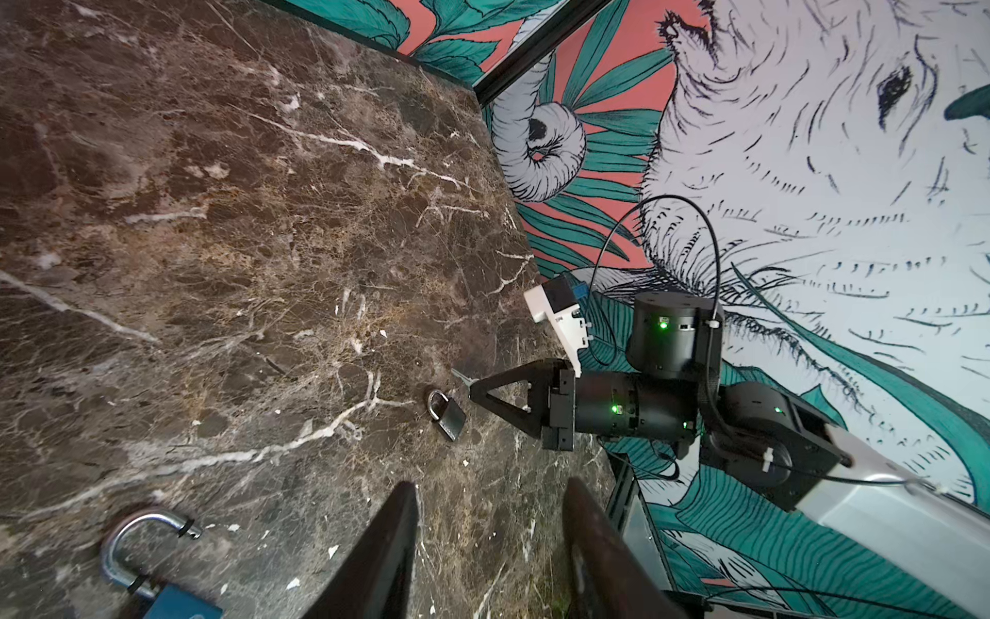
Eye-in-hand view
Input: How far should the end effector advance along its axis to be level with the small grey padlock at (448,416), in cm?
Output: Approximately 20.7 centimetres
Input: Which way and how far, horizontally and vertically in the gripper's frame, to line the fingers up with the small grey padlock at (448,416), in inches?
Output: 1.3 inches to the left, 6.8 inches down
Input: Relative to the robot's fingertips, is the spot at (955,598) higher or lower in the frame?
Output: Lower
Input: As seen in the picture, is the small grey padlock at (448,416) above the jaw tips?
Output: Yes
